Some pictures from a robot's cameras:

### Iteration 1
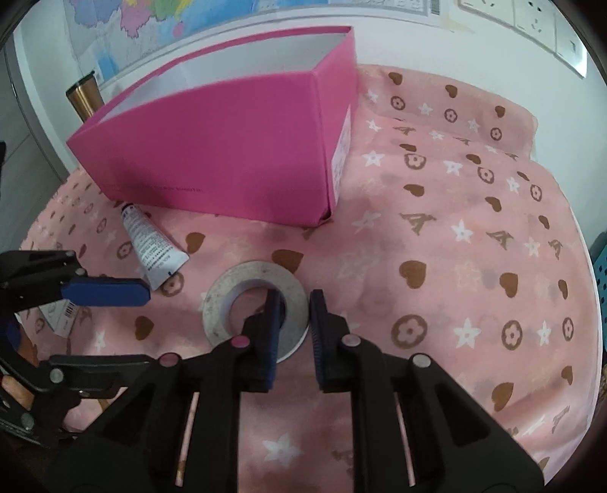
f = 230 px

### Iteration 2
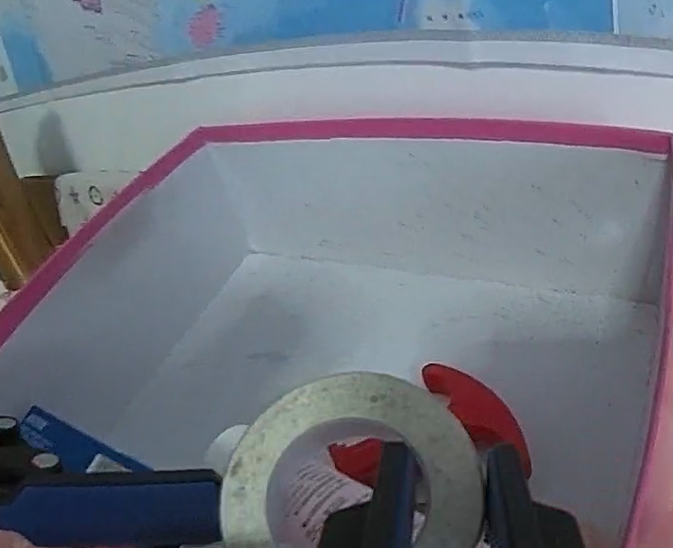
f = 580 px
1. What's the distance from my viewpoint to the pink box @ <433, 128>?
around 28.7 cm
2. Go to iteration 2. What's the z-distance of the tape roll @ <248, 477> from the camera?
around 12.5 cm
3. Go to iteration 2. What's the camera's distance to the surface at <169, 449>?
around 30.5 cm
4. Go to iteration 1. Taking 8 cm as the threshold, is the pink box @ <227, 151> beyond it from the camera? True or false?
true
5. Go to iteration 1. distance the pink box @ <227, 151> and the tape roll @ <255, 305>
around 9.0 cm
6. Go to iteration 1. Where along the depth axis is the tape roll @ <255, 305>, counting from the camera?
around 13.2 cm
